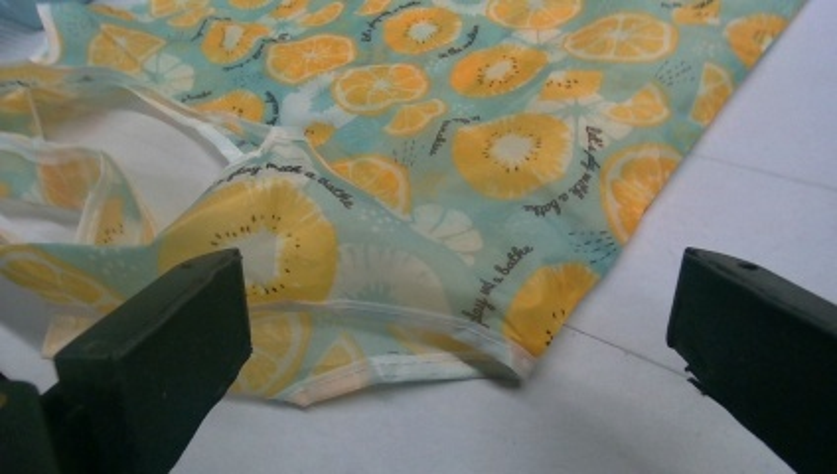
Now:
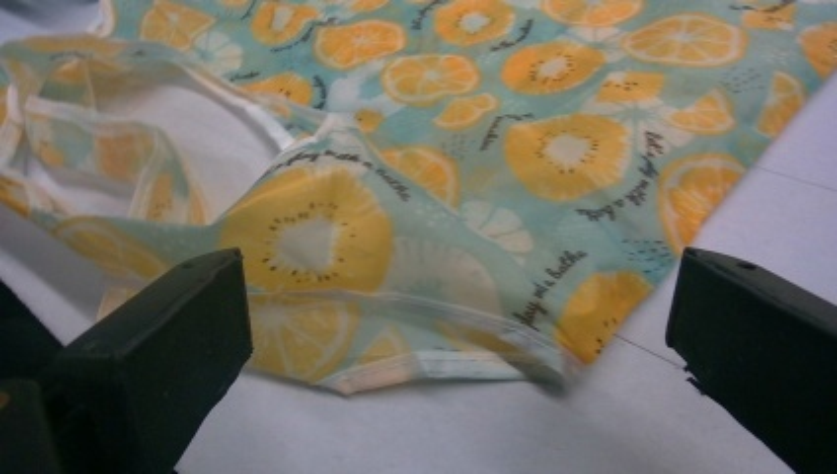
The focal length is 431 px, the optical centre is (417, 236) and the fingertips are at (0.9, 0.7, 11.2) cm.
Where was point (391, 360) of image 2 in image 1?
[347, 368]
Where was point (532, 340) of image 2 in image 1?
[482, 337]
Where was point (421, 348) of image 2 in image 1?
[376, 354]
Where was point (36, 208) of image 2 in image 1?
out of view
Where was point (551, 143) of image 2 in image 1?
[497, 143]
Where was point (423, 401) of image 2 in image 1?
[381, 407]
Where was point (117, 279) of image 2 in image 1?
[61, 307]
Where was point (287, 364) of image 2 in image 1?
[242, 381]
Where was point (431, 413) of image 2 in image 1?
[389, 418]
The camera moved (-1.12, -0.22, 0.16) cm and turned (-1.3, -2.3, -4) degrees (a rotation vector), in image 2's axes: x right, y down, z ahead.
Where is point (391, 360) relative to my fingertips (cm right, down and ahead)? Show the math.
Same point in image 1: (347, 368)
Lens distortion: small
With the camera's turn undone = (347, 368) rotated by (1.3, 2.3, 4) degrees = (356, 352)
Parallax in x = 356 − 391 = -35 px
Pixels from centre = 356 − 417 = -61 px
Depth = (focal length × move right − pixels from centre × move ahead) / parallax = (431 × (-1.12) − (-61) × 0.16) / (-35) = (-482.72 − (-9.76)) / (-35) = -472.96 / (-35) = 13.5 cm
Right of the camera = (x − centre x) × depth / focal length = (391 − 417) × 13.5 / 431 = -0.8 cm
Down from the camera = (y − centre y) × depth / focal length = (360 − 236) × 13.5 / 431 = 3.9 cm
Offset = (right, down, depth) − fingertips = (-0.8, 3.9, 13.5) − (0.9, 0.7, 11.2) = (-1.7, 3.2, 2.3) cm
Would closing now pinch that exact spot? no
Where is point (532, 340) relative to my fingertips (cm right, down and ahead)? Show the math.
Same point in image 1: (482, 337)
Lens distortion: small
With the camera's turn undone = (482, 337) rotated by (1.3, 2.3, 4) degrees = (493, 332)
Parallax in x = 493 − 532 = -39 px
Pixels from centre = 493 − 417 = 76 px
Depth = (focal length × move right − pixels from centre × move ahead) / parallax = (431 × (-1.12) − 76 × 0.16) / (-39) = (-482.72 − 12.16) / (-39) = -494.88 / (-39) = 12.7 cm
Right of the camera = (x − centre x) × depth / focal length = (532 − 417) × 12.7 / 431 = 3.4 cm
Down from the camera = (y − centre y) × depth / focal length = (340 − 236) × 12.7 / 431 = 3.1 cm
Offset = (right, down, depth) − fingertips = (3.4, 3.1, 12.7) − (0.9, 0.7, 11.2) = (2.5, 2.4, 1.5) cm
Would closing now pinch that exact spot? no
